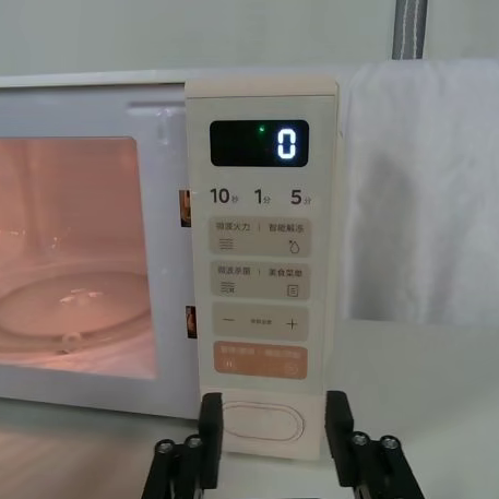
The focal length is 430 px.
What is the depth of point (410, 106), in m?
0.512
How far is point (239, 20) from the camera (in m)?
0.676
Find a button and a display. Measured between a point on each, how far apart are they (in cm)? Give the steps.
Button: pixel (248, 321), depth ≈ 26.1 cm
Display: pixel (240, 142), depth ≈ 22.8 cm
Offset across the image ≈ 9.9 cm
Depth offset = 26.1 - 22.8 = 3.3 cm
Total distance = √(offset across the image² + depth offset²) = √(9.9² + 3.3²) = 10.4 cm
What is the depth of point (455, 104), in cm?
50.0
